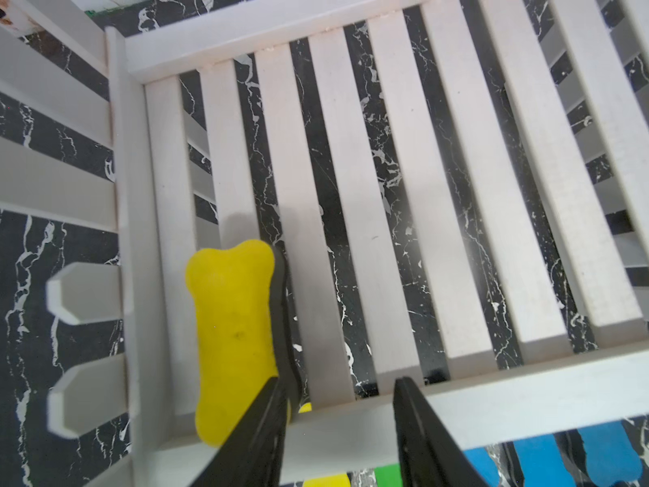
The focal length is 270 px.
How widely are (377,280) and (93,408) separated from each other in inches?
4.49

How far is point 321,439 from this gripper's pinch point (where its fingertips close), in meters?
0.026

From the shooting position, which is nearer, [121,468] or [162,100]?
[121,468]

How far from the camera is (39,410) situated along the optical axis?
0.288m

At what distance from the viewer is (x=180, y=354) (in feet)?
0.428

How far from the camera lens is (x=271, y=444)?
83 mm

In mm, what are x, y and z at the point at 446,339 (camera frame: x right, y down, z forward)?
(52, 38, 113)

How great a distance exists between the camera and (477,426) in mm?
100

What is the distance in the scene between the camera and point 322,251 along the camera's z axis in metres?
0.126

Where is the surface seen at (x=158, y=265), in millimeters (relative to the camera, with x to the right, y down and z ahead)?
(-80, 10, 139)

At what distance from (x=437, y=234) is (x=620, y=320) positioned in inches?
3.12

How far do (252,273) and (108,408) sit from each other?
2.75 inches

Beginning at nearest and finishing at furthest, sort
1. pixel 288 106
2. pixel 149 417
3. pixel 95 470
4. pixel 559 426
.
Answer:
pixel 559 426 < pixel 149 417 < pixel 288 106 < pixel 95 470

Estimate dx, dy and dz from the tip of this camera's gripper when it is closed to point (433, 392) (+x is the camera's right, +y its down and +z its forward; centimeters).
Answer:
(3.7, 0.6, 1.0)

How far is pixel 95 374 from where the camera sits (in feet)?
0.351

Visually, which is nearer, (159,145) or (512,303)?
(512,303)

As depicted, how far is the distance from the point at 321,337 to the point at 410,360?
0.130ft

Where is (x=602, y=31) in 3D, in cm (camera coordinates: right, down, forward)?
(13.3, -9.5, 11.9)

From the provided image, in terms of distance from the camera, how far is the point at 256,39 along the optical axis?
0.141 metres

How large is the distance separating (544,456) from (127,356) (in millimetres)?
280

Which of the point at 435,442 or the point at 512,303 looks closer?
the point at 435,442

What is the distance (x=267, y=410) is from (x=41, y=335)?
351 millimetres

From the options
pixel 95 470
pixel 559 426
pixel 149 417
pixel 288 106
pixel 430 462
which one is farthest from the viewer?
pixel 95 470

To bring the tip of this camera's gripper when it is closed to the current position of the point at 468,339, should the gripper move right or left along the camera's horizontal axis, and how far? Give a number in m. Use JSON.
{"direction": "right", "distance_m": 0.054}

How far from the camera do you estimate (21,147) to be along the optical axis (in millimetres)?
97

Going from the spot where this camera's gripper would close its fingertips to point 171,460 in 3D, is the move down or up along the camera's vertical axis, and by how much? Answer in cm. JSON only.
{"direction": "down", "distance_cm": 3.2}

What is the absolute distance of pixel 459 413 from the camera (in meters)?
0.101
